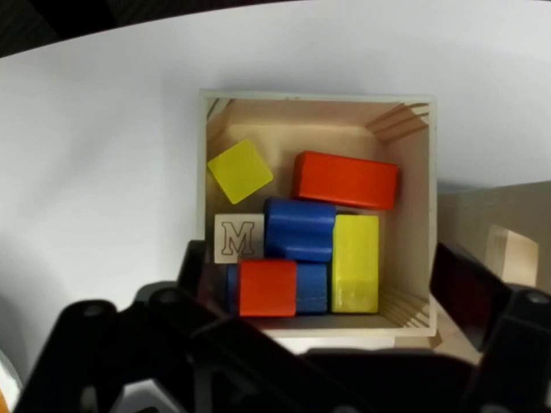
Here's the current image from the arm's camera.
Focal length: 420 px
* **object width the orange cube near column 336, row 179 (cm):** 2.9
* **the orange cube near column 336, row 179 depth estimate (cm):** 26.0
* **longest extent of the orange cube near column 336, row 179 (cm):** 6.4
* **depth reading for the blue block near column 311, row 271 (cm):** 25.5
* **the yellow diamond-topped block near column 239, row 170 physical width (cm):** 3.1
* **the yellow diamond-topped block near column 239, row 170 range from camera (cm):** 26.2
